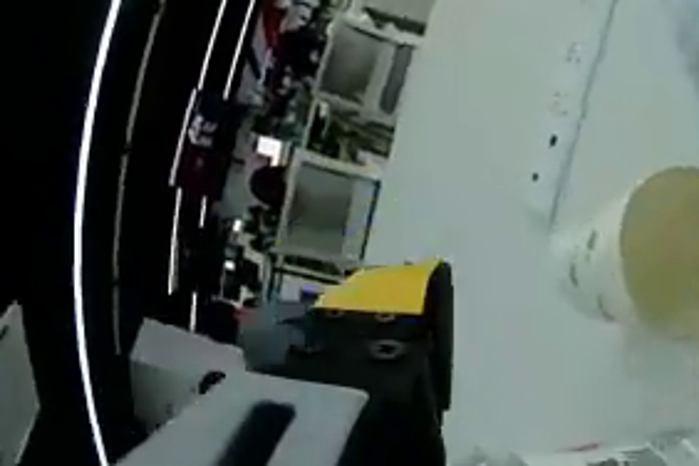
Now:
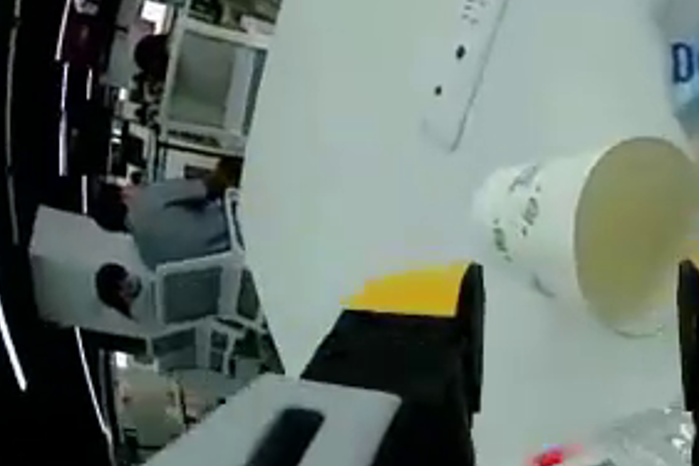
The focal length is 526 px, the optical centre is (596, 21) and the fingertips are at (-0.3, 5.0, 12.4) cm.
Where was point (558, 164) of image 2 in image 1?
[614, 203]
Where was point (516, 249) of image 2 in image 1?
[583, 279]
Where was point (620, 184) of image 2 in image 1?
[657, 207]
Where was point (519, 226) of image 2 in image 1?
[584, 257]
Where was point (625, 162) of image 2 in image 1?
[660, 187]
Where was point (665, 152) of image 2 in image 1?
[697, 177]
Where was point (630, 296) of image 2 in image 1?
[677, 304]
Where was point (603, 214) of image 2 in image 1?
[645, 227]
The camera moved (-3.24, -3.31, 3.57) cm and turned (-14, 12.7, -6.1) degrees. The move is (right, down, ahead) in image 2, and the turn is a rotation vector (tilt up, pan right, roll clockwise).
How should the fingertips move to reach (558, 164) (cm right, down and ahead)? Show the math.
In image 1: (614, 203)
Lens distortion: small
Corrected for the turn = (614, 203) rotated by (14, -12.7, 6.1) degrees = (486, 64)
Disparity in y = 64 - 164 = -100 px
Pixels from centre = 64 - 21 = 43 px
Depth = (focal length * move down - pixels from centre * move ahead) / disparity = (526 * (-3.31) - 43 * 3.57) / (-100) = (-1741.06 - 153.51) / (-100) = -1894.57 / (-100) = 18.9 cm
Right of the camera ≈ -1.4 cm
Down from the camera ≈ 5.3 cm
From the fingertips = (right, down, depth) - fingertips = (-1.4, 5.3, 18.9) - (-0.3, 5.0, 12.4) = (-1.1, 0.3, 6.5) cm
Between the fingers? no
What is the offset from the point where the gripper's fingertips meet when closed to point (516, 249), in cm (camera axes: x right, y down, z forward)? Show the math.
In image 1: (583, 279)
Lens distortion: significant, but it mostly cancels in the depth
Corrected for the turn = (583, 279) rotated by (14, -12.7, 6.1) degrees = (450, 131)
Disparity in y = 131 - 249 = -118 px
Pixels from centre = 131 - 21 = 110 px
Depth = (focal length * move down - pixels from centre * move ahead) / disparity = (526 * (-3.31) - 110 * 3.57) / (-118) = (-1741.06 - 392.7) / (-118) = -2133.76 / (-118) = 18.1 cm
Right of the camera ≈ -3.0 cm
Down from the camera ≈ 8.5 cm
From the fingertips = (right, down, depth) - fingertips = (-3.0, 8.5, 18.1) - (-0.3, 5.0, 12.4) = (-2.7, 3.5, 5.7) cm
Between the fingers? no
